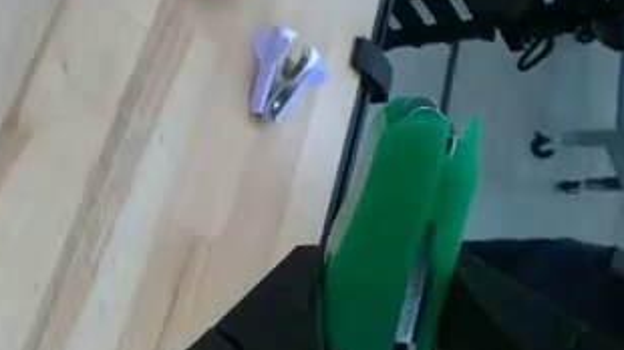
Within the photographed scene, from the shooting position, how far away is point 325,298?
0.305 feet

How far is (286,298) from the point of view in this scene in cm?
8.5

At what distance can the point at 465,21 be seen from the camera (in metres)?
0.72

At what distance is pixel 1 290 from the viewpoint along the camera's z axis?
26.1 centimetres

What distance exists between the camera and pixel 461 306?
0.09 m

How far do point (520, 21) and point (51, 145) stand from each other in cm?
59.4

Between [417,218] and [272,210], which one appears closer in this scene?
[417,218]

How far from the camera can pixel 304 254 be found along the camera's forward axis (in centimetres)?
10.4

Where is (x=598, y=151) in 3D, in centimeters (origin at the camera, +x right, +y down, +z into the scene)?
(159.8, -13.0, 361.5)

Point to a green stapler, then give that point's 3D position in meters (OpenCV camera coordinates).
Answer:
[399, 238], at (0.012, 0.009, 0.089)

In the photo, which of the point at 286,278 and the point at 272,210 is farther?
the point at 272,210

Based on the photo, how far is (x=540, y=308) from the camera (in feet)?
0.27

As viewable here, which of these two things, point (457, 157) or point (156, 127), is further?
point (156, 127)

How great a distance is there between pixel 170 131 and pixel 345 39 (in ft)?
0.60

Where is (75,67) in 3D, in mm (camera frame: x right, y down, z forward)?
(-106, -48, 290)

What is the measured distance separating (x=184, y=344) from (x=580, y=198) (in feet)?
12.74

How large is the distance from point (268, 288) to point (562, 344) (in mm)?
38

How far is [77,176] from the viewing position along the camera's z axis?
0.955ft
